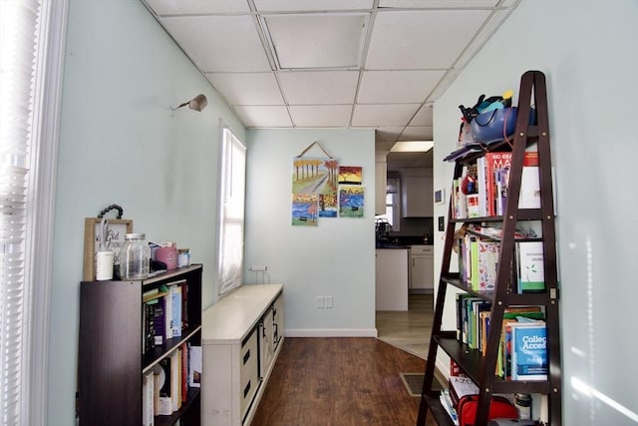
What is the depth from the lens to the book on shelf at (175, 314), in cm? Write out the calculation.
Edge pixels: (175, 284), (177, 336)
True size parallel to the image plane ≈ 27.2 cm
Size in the image = √((177 − 175)² + (336 − 284)²) = 52 px
Focal length ≈ 300 px
Depth = focal length × true size / size in the image = 300 × 27.2 / 52 = 156.9 cm
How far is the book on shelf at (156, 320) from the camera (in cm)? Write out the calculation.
Edge pixels: (159, 296), (159, 345)
True size parallel to the image plane ≈ 24.1 cm
Size in the image = 345 − 296 = 49 px
Depth = focal length × true size / size in the image = 300 × 24.1 / 49 = 147.6 cm
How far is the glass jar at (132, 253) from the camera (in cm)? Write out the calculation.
Edge pixels: (134, 233), (134, 280)
True size parallel to the image plane ≈ 21.1 cm
Size in the image = 280 − 233 = 47 px
Depth = focal length × true size / size in the image = 300 × 21.1 / 47 = 134.7 cm
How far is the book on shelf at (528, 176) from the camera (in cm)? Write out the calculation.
Edge pixels: (529, 151), (529, 208)
True size parallel to the image plane ≈ 26.6 cm
Size in the image = 208 − 151 = 57 px
Depth = focal length × true size / size in the image = 300 × 26.6 / 57 = 140.0 cm
